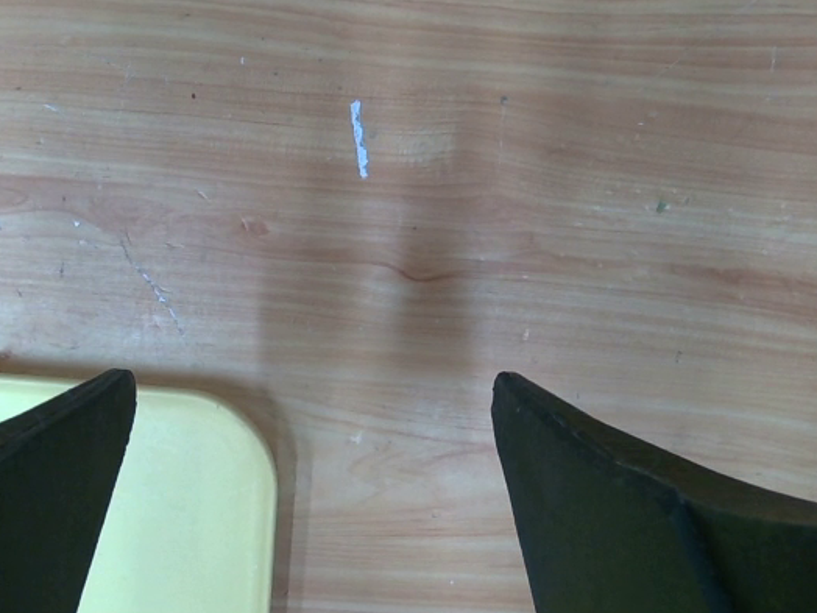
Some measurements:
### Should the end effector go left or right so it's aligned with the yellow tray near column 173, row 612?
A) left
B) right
A

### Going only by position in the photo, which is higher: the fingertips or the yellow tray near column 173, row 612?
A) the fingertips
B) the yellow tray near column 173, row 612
A

